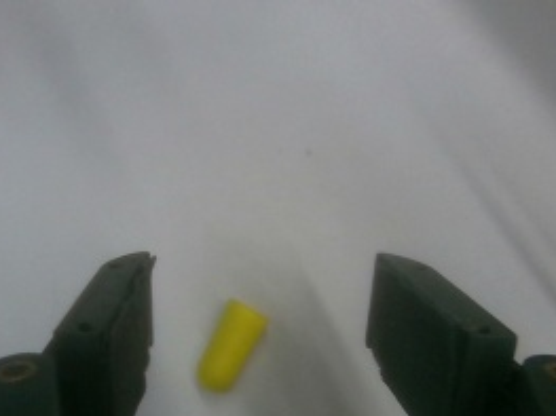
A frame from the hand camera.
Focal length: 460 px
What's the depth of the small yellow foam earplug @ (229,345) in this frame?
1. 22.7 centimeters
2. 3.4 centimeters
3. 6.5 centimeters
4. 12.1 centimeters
4
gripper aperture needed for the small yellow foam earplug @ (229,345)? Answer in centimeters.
1.1 centimeters
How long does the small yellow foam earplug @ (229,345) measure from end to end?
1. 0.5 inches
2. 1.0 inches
2
